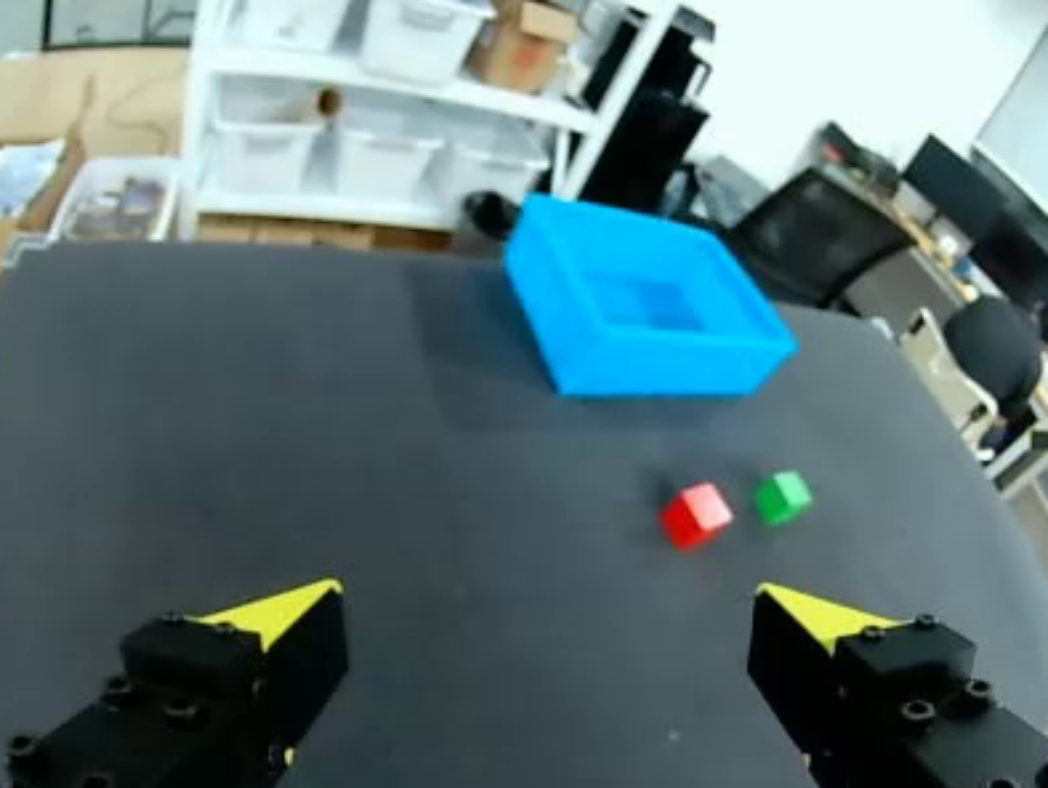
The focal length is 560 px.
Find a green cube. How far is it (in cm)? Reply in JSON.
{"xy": [780, 499], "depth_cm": 40.3}
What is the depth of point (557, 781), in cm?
22.1
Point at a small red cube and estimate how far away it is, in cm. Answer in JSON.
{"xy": [698, 512], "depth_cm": 34.9}
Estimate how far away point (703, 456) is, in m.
0.435
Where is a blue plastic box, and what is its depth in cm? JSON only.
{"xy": [639, 304], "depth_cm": 54.3}
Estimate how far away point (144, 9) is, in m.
1.845
